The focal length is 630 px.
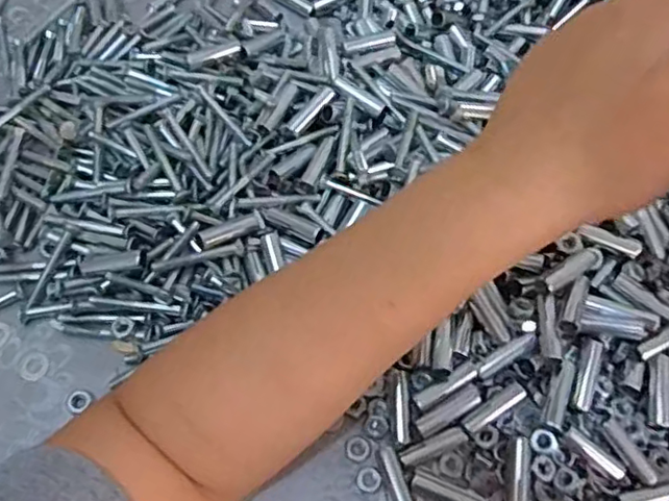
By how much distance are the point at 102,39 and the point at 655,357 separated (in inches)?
16.57

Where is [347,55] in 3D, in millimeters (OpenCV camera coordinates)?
(8, -136, 443)

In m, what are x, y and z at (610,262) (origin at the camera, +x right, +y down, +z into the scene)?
(0.163, 0.008, 0.387)

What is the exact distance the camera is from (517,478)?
33.5 cm

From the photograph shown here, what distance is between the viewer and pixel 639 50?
7.95 inches

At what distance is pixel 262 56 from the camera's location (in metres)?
0.449

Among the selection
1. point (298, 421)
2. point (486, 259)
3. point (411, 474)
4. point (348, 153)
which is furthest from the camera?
point (348, 153)

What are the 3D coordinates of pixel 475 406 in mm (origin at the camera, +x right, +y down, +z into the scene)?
(77, 86, 350)

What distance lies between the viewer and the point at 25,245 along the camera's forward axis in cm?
38.0

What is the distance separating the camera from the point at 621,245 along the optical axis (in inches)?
15.14

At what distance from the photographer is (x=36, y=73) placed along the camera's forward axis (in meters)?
0.431

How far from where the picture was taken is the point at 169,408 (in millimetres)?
262

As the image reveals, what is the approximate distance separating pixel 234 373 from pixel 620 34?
18.3 centimetres

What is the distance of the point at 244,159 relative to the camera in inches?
16.29

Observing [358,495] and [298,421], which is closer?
[298,421]

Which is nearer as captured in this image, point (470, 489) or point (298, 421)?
point (298, 421)

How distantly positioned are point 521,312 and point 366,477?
12.7cm

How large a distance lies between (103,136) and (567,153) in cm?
29.8

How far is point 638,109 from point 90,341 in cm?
29.8

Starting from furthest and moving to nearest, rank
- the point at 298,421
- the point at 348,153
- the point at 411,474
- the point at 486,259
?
the point at 348,153
the point at 411,474
the point at 298,421
the point at 486,259

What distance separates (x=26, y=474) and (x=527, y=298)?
0.900ft

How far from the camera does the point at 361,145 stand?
40.9 cm

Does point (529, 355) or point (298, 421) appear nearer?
point (298, 421)
